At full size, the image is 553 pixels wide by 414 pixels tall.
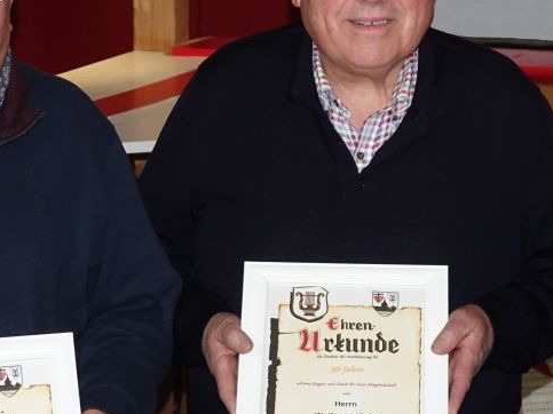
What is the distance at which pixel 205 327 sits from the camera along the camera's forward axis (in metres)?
2.47

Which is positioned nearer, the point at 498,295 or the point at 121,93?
the point at 498,295

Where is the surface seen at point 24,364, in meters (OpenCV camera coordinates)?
(-0.33, 0.20, 2.17)

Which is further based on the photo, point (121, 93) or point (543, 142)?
point (121, 93)

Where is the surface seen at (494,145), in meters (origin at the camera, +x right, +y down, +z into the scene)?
(0.33, -0.09, 2.52)

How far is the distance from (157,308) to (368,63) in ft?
1.57

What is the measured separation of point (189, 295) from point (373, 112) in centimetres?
40

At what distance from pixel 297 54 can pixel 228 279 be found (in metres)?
0.37

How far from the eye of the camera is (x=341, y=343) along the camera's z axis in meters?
2.35

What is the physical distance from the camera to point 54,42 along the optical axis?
8003 millimetres

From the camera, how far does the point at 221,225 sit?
2.53 m

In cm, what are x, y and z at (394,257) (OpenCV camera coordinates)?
(17, 8, 244)

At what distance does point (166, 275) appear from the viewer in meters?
2.46

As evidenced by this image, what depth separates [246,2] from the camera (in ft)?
24.4

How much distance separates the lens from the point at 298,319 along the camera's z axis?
2355 mm

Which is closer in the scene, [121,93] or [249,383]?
[249,383]

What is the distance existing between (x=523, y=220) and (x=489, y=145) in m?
0.13

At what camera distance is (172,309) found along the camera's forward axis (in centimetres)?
247

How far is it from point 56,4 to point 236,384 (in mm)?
5767

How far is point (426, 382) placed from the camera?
2.34 metres

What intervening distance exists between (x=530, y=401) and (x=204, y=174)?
2986mm
